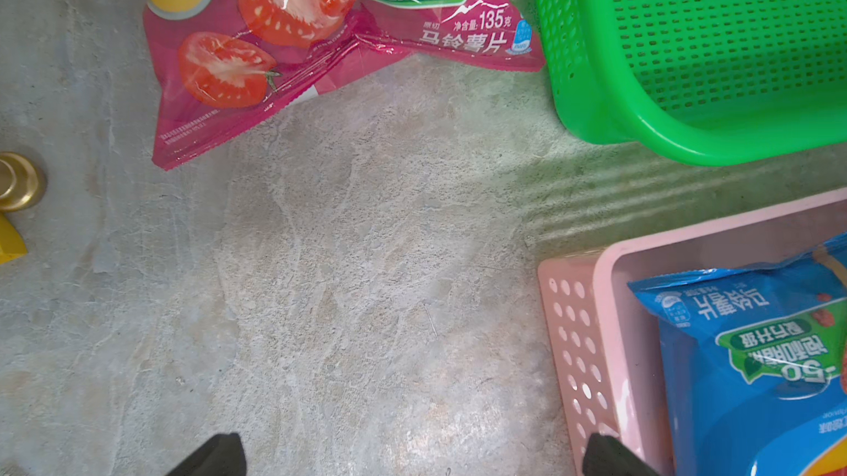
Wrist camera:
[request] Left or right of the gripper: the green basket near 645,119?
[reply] right
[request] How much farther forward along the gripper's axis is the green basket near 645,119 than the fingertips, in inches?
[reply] about 4.1 inches
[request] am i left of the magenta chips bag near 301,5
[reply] no
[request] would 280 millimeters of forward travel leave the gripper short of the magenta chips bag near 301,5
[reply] no
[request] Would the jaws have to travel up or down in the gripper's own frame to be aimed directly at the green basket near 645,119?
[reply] up
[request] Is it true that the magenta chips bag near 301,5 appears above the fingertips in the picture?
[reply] yes
